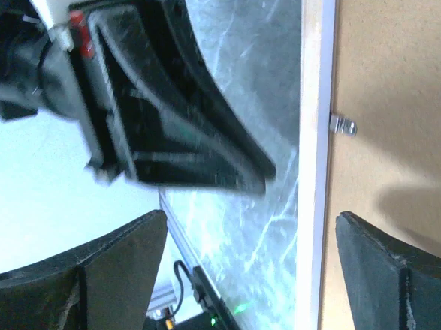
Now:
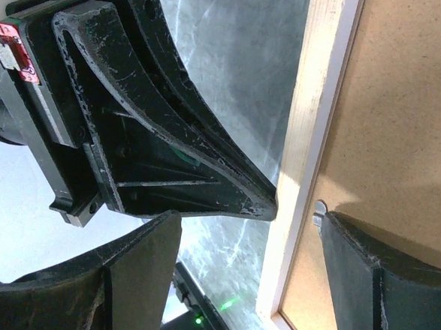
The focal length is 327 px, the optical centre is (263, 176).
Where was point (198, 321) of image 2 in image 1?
[213, 321]
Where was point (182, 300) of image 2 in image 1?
[198, 301]
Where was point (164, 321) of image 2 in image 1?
[178, 320]
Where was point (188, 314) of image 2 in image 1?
[204, 315]
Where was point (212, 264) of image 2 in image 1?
[230, 269]
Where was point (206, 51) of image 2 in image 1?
[240, 81]
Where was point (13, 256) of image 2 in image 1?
[47, 248]
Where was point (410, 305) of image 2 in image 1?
on the gripper
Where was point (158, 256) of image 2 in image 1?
on the gripper
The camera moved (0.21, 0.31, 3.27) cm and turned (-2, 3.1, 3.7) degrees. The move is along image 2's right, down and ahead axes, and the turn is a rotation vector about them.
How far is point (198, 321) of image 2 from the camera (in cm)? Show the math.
Match in image 1: (213, 321)
Lens distortion: small
Corrected for the turn = (213, 321) rotated by (2, -3.1, -3.7) degrees = (205, 312)
Shift in y = 312 - 321 = -9 px, too small to triangulate
Depth by eye ≈ 41.1 cm
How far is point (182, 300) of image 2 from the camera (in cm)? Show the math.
Match in image 1: (198, 301)
Lens distortion: small
Corrected for the turn = (198, 301) rotated by (2, -3.1, -3.7) degrees = (188, 294)
Shift in x = 188 - 182 = 6 px, too small to triangulate
Depth by eye ≈ 45.7 cm
